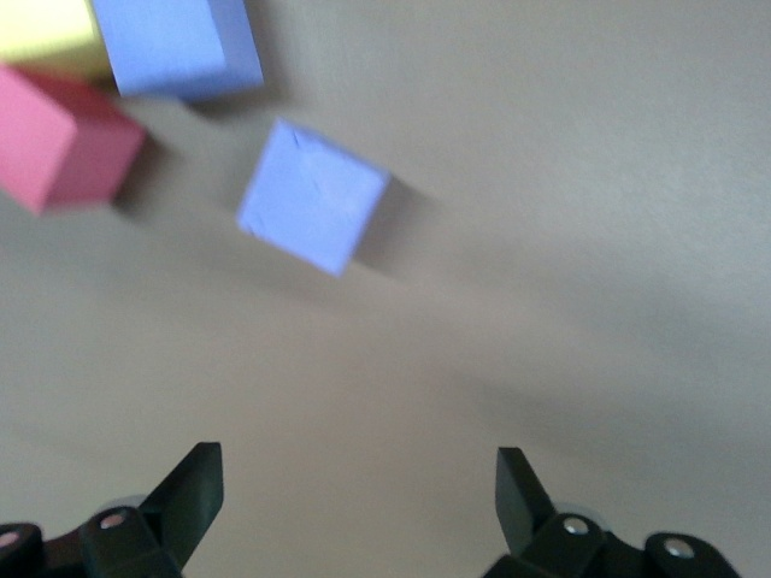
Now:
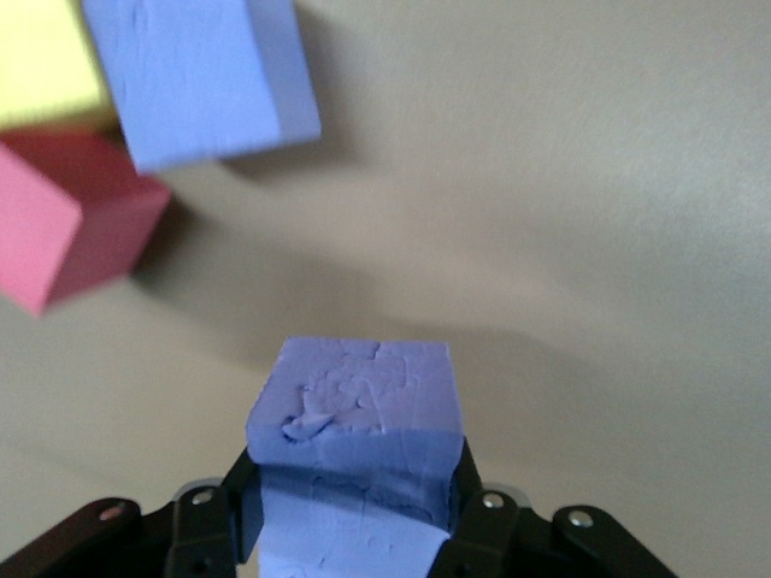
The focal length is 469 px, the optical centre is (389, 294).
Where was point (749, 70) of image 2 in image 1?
[573, 29]
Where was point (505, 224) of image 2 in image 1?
[407, 150]
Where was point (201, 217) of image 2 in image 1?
[170, 150]
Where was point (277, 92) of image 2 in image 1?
[223, 31]
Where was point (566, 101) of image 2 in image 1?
[446, 52]
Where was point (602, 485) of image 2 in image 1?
[502, 376]
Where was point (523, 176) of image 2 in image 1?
[418, 111]
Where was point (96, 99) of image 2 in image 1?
[89, 33]
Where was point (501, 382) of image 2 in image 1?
[413, 284]
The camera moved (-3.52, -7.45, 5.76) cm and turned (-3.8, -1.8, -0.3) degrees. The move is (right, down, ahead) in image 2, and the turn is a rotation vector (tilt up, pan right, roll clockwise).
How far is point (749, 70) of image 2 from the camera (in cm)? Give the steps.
In image 1: (573, 29)
Lens distortion: small
Corrected for the turn = (573, 29) rotated by (3.8, 1.8, 0.3) degrees = (600, -17)
Parallax in x = 600 - 749 = -149 px
Pixels from centre = 600 - 389 = 211 px
Depth = (focal length × move right - pixels from centre × move ahead) / parallax = (469 × (-3.52) - 211 × 5.76) / (-149) = (-1650.88 - 1215.36) / (-149) = -2866.24 / (-149) = 19.2 cm
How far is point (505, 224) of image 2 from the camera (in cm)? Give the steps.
In image 1: (407, 150)
Lens distortion: small
Corrected for the turn = (407, 150) rotated by (3.8, 1.8, 0.3) degrees = (423, 115)
Parallax in y = 115 - 224 = -109 px
Pixels from centre = 115 - 294 = -179 px
Depth = (focal length × move down - pixels from centre × move ahead) / parallax = (469 × (-7.45) - (-179) × 5.76) / (-109) = (-3494.05 - (-1031.04)) / (-109) = -2463.01 / (-109) = 22.6 cm
